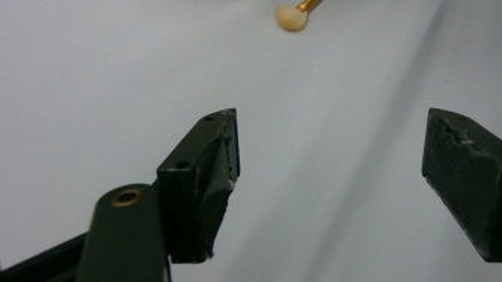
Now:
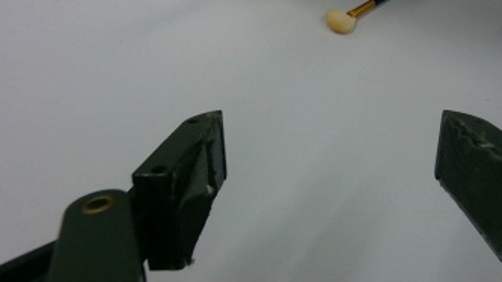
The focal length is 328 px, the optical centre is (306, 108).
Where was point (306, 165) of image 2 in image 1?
[273, 181]
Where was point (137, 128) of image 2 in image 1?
[96, 171]
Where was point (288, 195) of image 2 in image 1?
[259, 216]
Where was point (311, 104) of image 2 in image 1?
[271, 115]
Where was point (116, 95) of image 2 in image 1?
[68, 138]
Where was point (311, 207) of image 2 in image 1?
[282, 225]
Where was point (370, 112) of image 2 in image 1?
[331, 113]
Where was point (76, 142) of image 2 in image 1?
[32, 198]
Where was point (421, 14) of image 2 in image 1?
out of view
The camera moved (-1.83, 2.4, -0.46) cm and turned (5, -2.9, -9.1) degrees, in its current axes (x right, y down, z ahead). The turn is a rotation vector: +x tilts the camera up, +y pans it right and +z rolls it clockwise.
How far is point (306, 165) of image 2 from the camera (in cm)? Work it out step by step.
Match in image 1: (273, 181)
Lens distortion: small
Corrected for the turn = (273, 181) rotated by (-5, 2.9, 9.1) degrees = (275, 206)
Parallax in y = 206 - 165 = 41 px
Pixels from centre = 206 - 108 = 98 px
Depth = (focal length × move down - pixels from centre × move ahead) / parallax = (328 × 2.4 - 98 × (-0.46)) / 41 = (787.2 - (-45.08)) / 41 = 832.28 / 41 = 20.3 cm
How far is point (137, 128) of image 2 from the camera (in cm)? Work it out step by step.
Match in image 1: (96, 171)
Lens distortion: small
Corrected for the turn = (96, 171) rotated by (-5, 2.9, 9.1) degrees = (106, 166)
Parallax in y = 166 - 128 = 38 px
Pixels from centre = 166 - 108 = 58 px
Depth = (focal length × move down - pixels from centre × move ahead) / parallax = (328 × 2.4 - 58 × (-0.46)) / 38 = (787.2 - (-26.68)) / 38 = 813.88 / 38 = 21.4 cm
